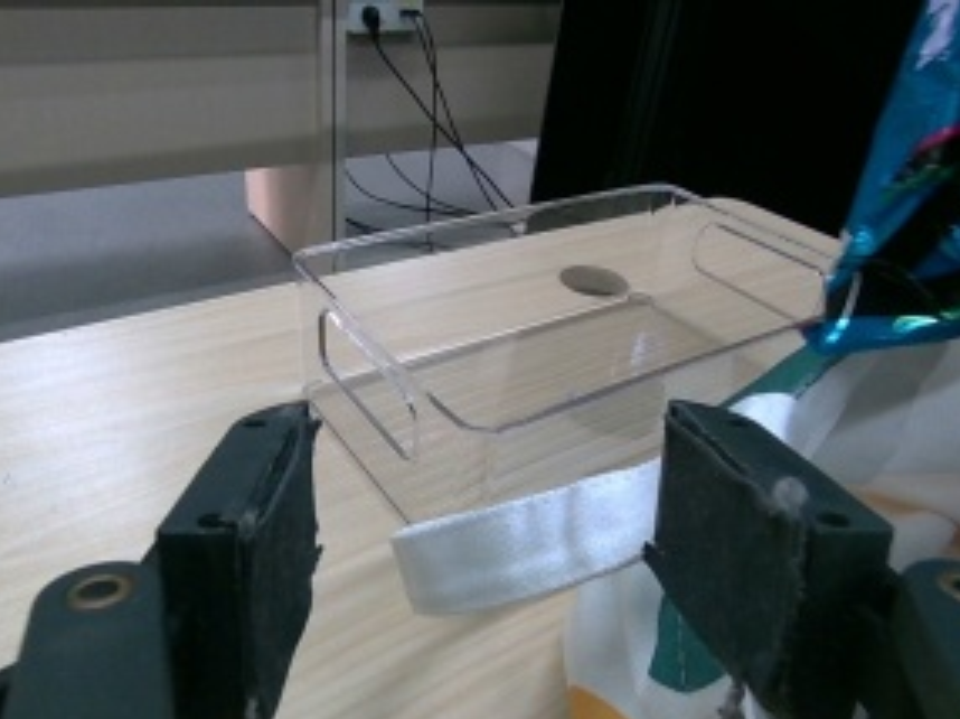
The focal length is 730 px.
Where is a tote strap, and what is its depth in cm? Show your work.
Location: (525, 545)
Opposite edges: (527, 499), (557, 588)
Size in the image = sqrt((557 - 527)^2 + (588 - 499)^2) = 94 px
Physical size ≈ 2.2 cm
Depth = focal length * physical size / size in the image = 730 * 2.2 / 94 = 17.1 cm
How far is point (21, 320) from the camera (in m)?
1.620
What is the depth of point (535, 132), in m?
1.864
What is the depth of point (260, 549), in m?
0.074
